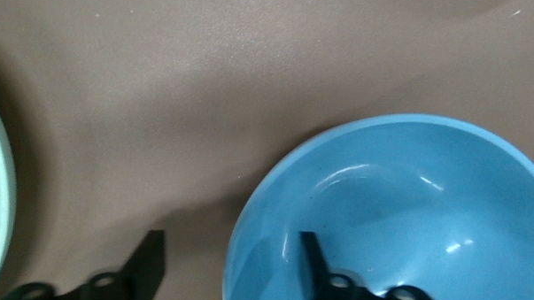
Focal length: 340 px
Question: How far apart are the jaw tips and the bowl at <410, 193>? Tell me briefly.
Answer: roughly 8.8 cm

